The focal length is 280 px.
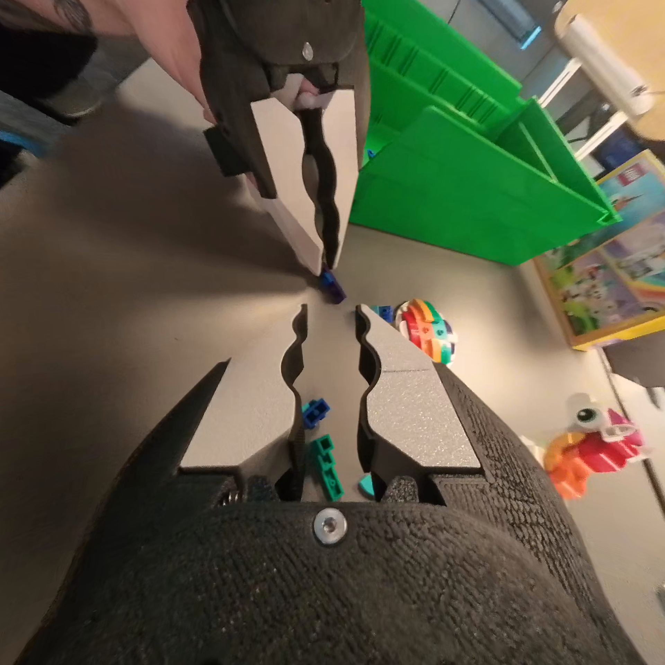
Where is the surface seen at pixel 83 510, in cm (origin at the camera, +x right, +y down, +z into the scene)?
(-9.4, 6.7, 10.5)

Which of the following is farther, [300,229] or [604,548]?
[604,548]

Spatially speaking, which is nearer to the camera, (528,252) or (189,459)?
(189,459)

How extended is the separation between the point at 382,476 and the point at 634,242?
424 millimetres

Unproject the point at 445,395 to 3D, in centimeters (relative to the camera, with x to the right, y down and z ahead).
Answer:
(3.3, 1.9, 8.2)

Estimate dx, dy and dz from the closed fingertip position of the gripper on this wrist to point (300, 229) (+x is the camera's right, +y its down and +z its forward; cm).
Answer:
(-1.9, -4.8, 1.4)

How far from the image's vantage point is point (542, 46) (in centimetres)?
202.7

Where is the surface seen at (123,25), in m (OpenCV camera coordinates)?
(-0.117, -0.172, 0.156)

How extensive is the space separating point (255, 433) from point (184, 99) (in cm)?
27.0

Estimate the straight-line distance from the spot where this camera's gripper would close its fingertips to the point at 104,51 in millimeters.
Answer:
410

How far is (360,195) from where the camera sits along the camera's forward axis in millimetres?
215

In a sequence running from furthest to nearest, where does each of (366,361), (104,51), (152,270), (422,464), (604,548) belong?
(104,51)
(604,548)
(152,270)
(366,361)
(422,464)

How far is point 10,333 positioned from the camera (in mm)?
116

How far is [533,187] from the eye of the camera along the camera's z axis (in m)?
0.23

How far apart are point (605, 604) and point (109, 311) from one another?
7.27 inches

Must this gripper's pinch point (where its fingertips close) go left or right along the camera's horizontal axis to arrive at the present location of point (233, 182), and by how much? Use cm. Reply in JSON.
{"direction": "left", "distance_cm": 7.2}

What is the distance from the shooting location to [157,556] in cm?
4.7

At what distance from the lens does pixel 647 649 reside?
0.670ft

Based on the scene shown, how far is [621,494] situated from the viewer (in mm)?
270

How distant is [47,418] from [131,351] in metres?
0.04

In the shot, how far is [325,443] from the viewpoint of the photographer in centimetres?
15.0

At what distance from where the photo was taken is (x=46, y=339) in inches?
4.74

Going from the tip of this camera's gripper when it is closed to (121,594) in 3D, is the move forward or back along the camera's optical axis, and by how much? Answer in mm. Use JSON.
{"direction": "back", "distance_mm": 111}

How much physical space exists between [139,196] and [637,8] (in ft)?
2.19

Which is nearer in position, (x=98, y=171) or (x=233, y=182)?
(x=98, y=171)

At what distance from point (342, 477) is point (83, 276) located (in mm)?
168

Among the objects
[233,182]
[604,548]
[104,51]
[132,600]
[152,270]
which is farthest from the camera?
[104,51]
